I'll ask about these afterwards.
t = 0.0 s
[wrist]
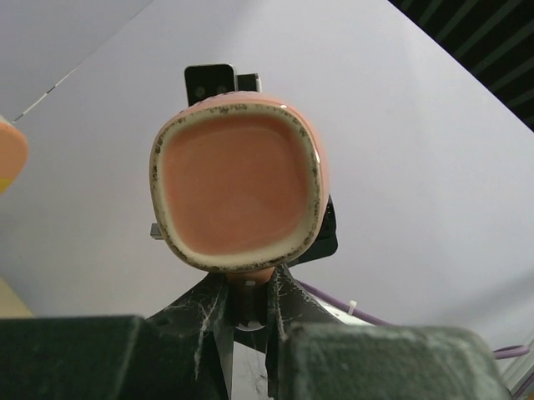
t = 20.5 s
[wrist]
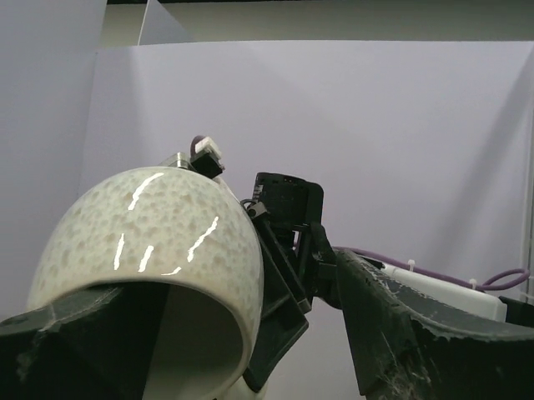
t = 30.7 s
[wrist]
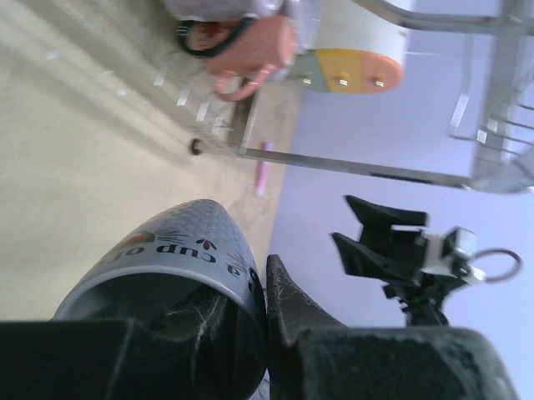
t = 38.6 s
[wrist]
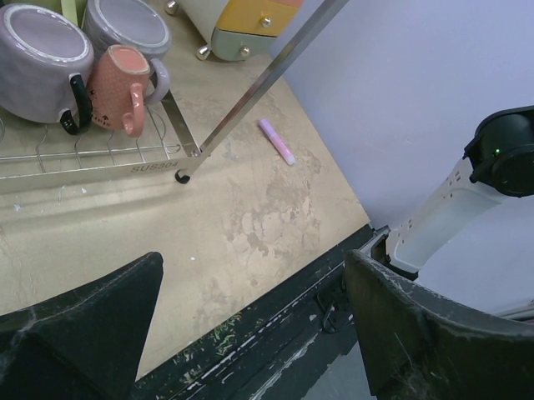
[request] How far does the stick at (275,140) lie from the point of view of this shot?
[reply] 28.0 inches
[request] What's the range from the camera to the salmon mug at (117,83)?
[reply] 14.4 inches
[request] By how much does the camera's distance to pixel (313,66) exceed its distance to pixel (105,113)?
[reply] 19.3 inches
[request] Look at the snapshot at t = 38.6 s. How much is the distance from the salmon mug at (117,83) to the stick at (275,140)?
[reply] 15.4 inches
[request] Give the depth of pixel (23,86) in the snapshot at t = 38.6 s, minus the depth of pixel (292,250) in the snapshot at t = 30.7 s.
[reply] -23.1 inches
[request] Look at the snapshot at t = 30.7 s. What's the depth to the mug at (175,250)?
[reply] 4.1 inches
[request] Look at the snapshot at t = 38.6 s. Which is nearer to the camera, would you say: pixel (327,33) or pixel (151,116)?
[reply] pixel (151,116)
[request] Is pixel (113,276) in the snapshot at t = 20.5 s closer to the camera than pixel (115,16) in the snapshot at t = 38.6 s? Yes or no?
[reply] yes
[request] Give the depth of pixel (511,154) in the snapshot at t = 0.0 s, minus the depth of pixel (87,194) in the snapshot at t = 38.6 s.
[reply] 9.1 inches
